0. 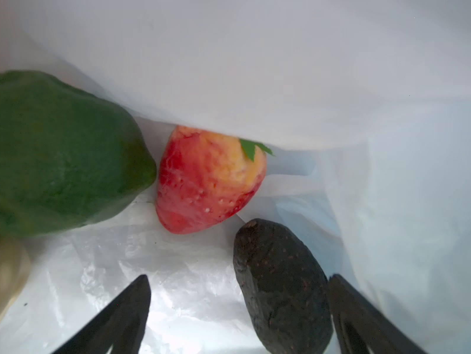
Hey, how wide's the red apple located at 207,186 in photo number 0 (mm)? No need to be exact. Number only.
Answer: 52
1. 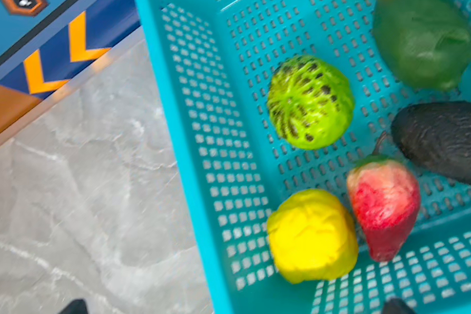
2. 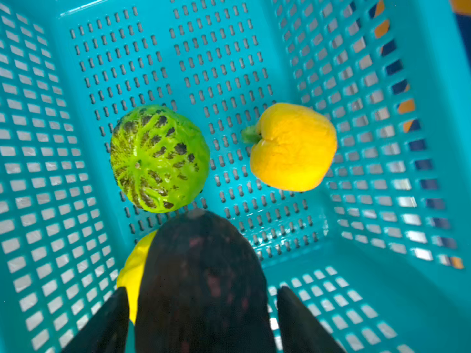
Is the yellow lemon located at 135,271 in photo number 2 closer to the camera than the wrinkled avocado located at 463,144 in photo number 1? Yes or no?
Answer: Yes
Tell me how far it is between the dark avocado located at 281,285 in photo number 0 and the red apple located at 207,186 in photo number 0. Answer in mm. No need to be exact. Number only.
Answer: 64
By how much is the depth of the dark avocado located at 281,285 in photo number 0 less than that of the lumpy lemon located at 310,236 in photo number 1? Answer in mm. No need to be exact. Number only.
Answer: 148
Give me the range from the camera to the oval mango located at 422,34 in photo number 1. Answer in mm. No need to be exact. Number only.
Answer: 260
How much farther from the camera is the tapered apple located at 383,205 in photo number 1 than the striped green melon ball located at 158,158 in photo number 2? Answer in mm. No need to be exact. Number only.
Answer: 114
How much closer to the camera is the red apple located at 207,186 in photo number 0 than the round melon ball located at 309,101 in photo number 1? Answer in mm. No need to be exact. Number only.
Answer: 171
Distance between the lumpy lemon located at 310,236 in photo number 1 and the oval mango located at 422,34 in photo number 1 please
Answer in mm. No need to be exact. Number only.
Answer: 161
